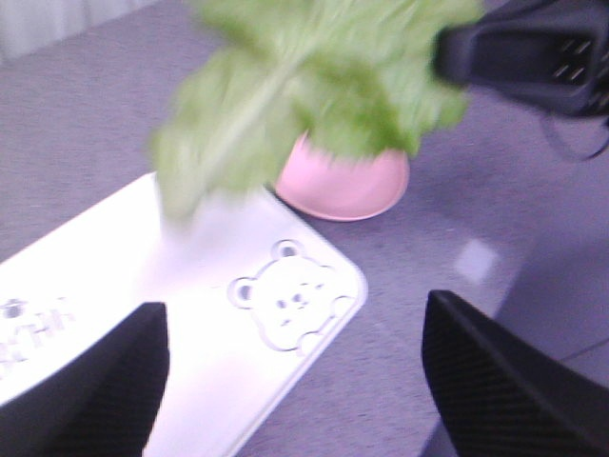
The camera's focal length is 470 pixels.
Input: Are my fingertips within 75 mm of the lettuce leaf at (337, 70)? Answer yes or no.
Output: No.
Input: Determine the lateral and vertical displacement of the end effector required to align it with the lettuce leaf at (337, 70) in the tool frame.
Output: Right: 21 mm, up: 52 mm.
